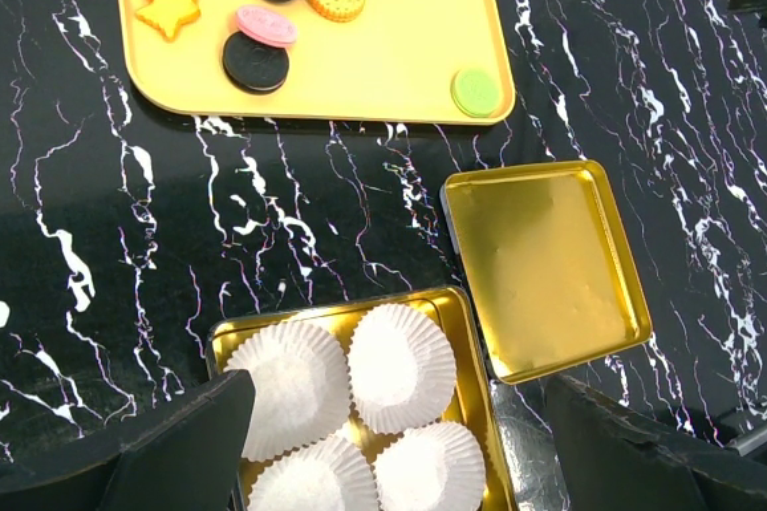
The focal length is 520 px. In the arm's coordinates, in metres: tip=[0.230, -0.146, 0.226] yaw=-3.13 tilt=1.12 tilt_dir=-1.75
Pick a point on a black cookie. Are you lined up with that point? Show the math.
Black cookie: at (258, 67)
Going straight down, the gripper lands at: (288, 407)
Error right in the image ≈ -0.034 m
Error up in the image ≈ 0.240 m
Image right, in the arm's axes = (cos(yaw), sin(yaw)) = (cos(-3.13), sin(-3.13)) = (-1.000, -0.012)
Image up, in the arm's axes = (-sin(yaw), cos(yaw)) = (0.012, -1.000)
Move = error right * image right + error up * image up = -0.034 * (-1.000, -0.012) + 0.240 * (0.012, -1.000) = (0.037, -0.240) m
Target = tip + move = (0.230, -0.146) + (0.037, -0.240) = (0.267, -0.386) m
Length of the move = sqrt(0.037^2 + (-0.240)^2) = 0.243 m
Lined up (within 0.02 m)? 0.243 >= 0.02, so no
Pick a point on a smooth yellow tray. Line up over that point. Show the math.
Smooth yellow tray: at (384, 65)
Going straight down, the gripper lands at: (288, 407)
Error right in the image ≈ 0.065 m
Error up in the image ≈ 0.277 m
Image right, in the arm's axes = (cos(yaw), sin(yaw)) = (cos(-3.13), sin(-3.13)) = (-1.000, -0.012)
Image up, in the arm's axes = (-sin(yaw), cos(yaw)) = (0.012, -1.000)
Move = error right * image right + error up * image up = 0.065 * (-1.000, -0.012) + 0.277 * (0.012, -1.000) = (-0.062, -0.278) m
Target = tip + move = (0.230, -0.146) + (-0.062, -0.278) = (0.168, -0.424) m
Length of the move = sqrt((-0.062)^2 + (-0.278)^2) = 0.285 m
Already lined up (within 0.02 m)? 0.285 >= 0.02, so no
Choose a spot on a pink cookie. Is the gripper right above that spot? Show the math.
Pink cookie: at (263, 25)
Going straight down, the gripper lands at: (288, 407)
Error right in the image ≈ -0.033 m
Error up in the image ≈ 0.268 m
Image right, in the arm's axes = (cos(yaw), sin(yaw)) = (cos(-3.13), sin(-3.13)) = (-1.000, -0.012)
Image up, in the arm's axes = (-sin(yaw), cos(yaw)) = (0.012, -1.000)
Move = error right * image right + error up * image up = -0.033 * (-1.000, -0.012) + 0.268 * (0.012, -1.000) = (0.036, -0.268) m
Target = tip + move = (0.230, -0.146) + (0.036, -0.268) = (0.266, -0.414) m
Length of the move = sqrt(0.036^2 + (-0.268)^2) = 0.270 m
Lined up (within 0.02 m)? 0.270 >= 0.02, so no
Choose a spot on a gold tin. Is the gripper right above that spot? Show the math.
Gold tin: at (540, 242)
Going straight down, the gripper lands at: (288, 407)
Error right in the image ≈ 0.214 m
Error up in the image ≈ 0.149 m
Image right, in the arm's axes = (cos(yaw), sin(yaw)) = (cos(-3.13), sin(-3.13)) = (-1.000, -0.012)
Image up, in the arm's axes = (-sin(yaw), cos(yaw)) = (0.012, -1.000)
Move = error right * image right + error up * image up = 0.214 * (-1.000, -0.012) + 0.149 * (0.012, -1.000) = (-0.212, -0.152) m
Target = tip + move = (0.230, -0.146) + (-0.212, -0.152) = (0.018, -0.298) m
Length of the move = sqrt((-0.212)^2 + (-0.152)^2) = 0.261 m
Lined up (within 0.02 m)? 0.261 >= 0.02, so no
